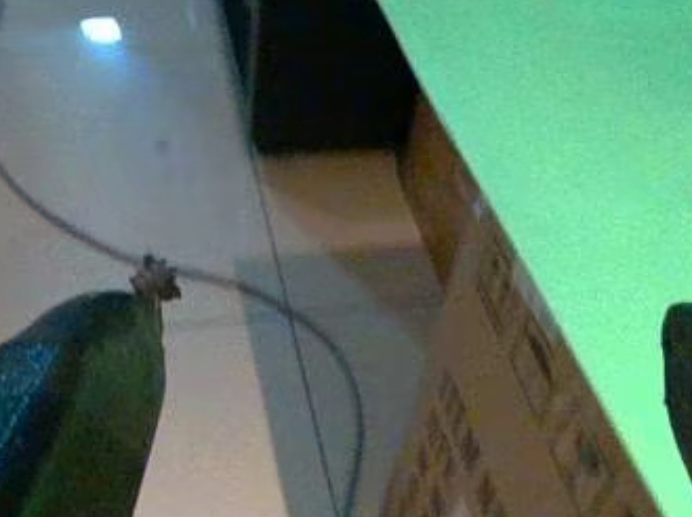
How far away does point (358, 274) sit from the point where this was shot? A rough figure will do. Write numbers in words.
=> Ninety-nine centimetres.
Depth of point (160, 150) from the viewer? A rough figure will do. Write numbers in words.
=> One hundred seven centimetres.
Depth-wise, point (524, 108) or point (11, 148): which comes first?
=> Point (524, 108).
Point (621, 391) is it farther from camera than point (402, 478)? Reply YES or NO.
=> NO.
